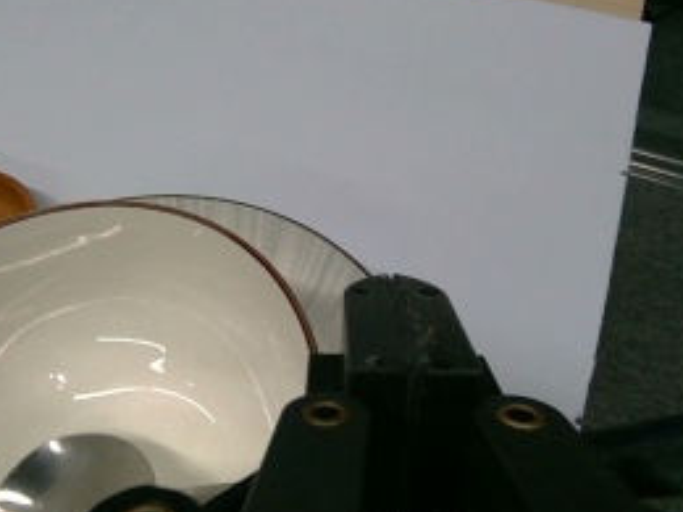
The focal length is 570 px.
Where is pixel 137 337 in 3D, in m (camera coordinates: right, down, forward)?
(-0.057, 0.023, 0.158)

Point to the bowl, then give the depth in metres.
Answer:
(80, 345), 0.156 metres

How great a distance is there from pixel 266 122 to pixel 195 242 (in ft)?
0.478

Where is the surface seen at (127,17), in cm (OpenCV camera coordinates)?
(-12.3, -13.7, 33.0)

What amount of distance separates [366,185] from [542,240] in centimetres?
7.9

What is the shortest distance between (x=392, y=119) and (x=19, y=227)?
0.602ft

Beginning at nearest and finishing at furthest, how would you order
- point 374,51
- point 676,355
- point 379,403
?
point 379,403, point 374,51, point 676,355

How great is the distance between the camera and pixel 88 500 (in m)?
0.149

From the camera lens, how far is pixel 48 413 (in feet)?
0.502

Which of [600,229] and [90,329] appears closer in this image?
[90,329]

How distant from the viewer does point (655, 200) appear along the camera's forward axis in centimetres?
122.4

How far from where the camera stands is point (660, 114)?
1394 mm

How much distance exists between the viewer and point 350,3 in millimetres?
340

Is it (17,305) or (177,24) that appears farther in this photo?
(177,24)

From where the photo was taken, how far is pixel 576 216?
0.248m

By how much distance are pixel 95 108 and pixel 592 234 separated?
0.239m

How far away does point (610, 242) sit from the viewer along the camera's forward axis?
9.46 inches

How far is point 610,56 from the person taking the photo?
1.032 ft
